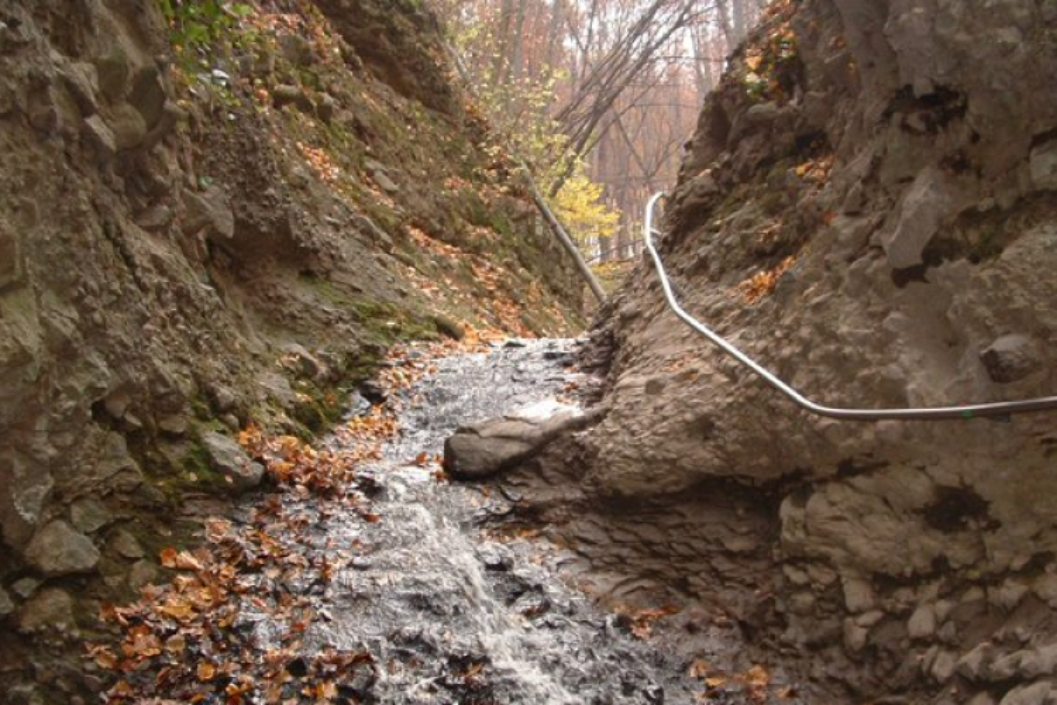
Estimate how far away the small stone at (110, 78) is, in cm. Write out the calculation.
Edges: (112, 52), (112, 100)
Real span: about 32.9 cm
Apparent span = 100 - 52 = 48 px
Focal length: about 770 px
Distance from the camera = focal length * real span / apparent span = 770 * 32.9 / 48 = 527.8 cm
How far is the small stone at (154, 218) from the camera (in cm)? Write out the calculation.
Edges: (136, 217), (173, 217)
Real span: about 28.3 cm
Apparent span = 173 - 136 = 37 px
Distance from the camera = focal length * real span / apparent span = 770 * 28.3 / 37 = 588.9 cm
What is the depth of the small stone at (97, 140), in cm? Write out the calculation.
Edges: (90, 115), (110, 158)
Real span: about 30.5 cm
Apparent span = sqrt((110 - 90)^2 + (158 - 115)^2) = 47 px
Distance from the camera = focal length * real span / apparent span = 770 * 30.5 / 47 = 499.7 cm
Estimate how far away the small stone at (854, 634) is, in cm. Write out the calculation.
Edges: (853, 619), (853, 651)
Real span: about 17.6 cm
Apparent span = 651 - 619 = 32 px
Distance from the camera = focal length * real span / apparent span = 770 * 17.6 / 32 = 423.5 cm
